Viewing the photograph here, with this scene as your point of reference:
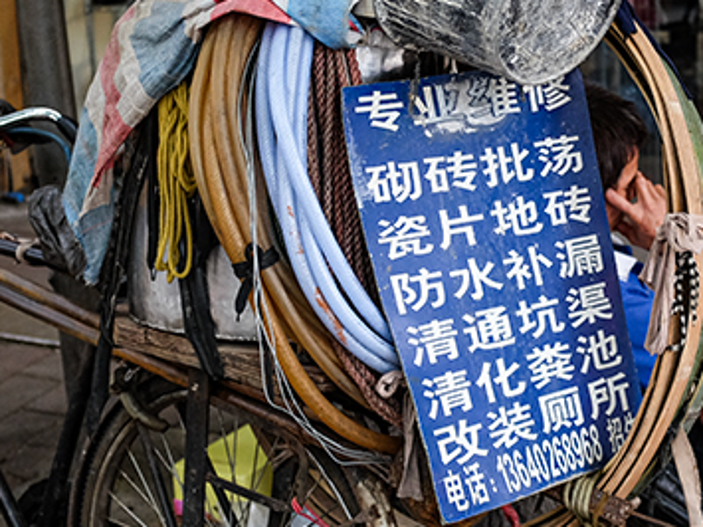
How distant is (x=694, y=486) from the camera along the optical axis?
2555 mm

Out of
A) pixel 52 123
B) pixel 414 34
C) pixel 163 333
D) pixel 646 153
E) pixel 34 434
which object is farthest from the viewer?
pixel 646 153

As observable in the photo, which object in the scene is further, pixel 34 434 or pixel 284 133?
pixel 34 434

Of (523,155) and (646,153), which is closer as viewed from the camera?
(523,155)

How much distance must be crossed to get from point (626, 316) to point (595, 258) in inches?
11.9

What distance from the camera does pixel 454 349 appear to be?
2415 millimetres

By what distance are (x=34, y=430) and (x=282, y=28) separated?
239 centimetres

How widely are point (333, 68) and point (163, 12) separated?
0.33 m

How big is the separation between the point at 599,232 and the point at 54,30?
1.91m

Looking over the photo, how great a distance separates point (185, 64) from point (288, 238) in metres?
0.38

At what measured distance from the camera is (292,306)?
7.74 feet

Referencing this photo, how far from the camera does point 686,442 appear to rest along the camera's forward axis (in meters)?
2.51

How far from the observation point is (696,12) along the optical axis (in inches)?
266

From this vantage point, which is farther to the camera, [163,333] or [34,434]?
[34,434]

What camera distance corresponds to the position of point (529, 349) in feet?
8.18

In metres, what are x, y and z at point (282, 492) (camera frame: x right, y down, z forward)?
(-0.14, 0.46, 2.83)

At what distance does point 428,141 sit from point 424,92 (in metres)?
0.09

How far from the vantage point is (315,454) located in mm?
2589

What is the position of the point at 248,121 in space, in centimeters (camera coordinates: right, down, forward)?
(-17, -24, 237)

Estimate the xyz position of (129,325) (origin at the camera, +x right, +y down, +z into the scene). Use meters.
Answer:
(-0.42, 0.12, 2.71)

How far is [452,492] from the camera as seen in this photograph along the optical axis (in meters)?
2.41

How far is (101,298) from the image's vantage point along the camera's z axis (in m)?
2.73

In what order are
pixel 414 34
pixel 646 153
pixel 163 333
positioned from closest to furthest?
pixel 414 34 → pixel 163 333 → pixel 646 153
